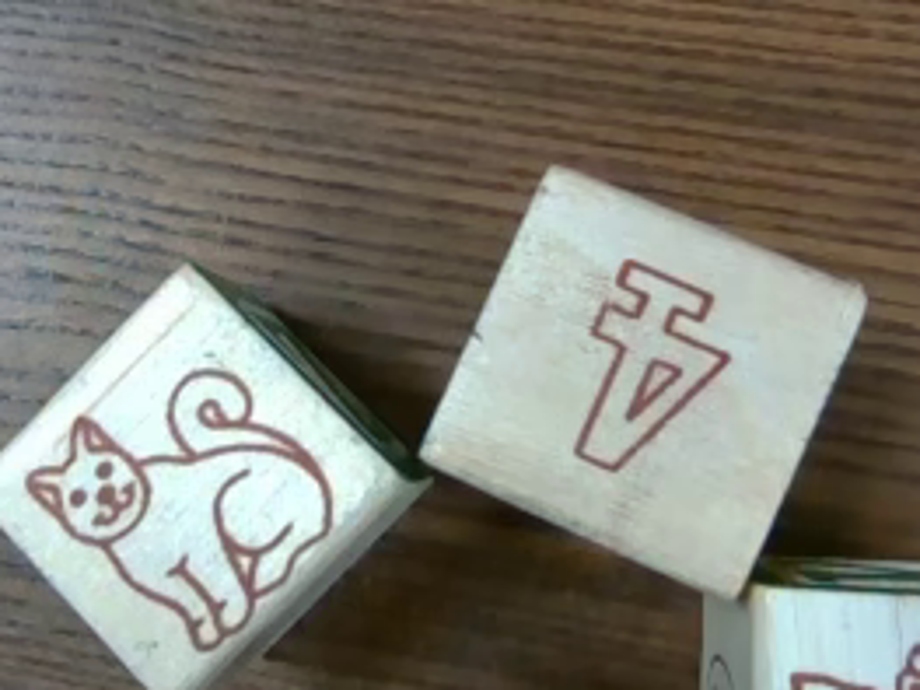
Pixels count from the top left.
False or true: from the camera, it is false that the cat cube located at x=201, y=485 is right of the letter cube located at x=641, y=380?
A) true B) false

A

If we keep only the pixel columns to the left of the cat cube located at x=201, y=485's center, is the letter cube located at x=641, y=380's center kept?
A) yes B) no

B

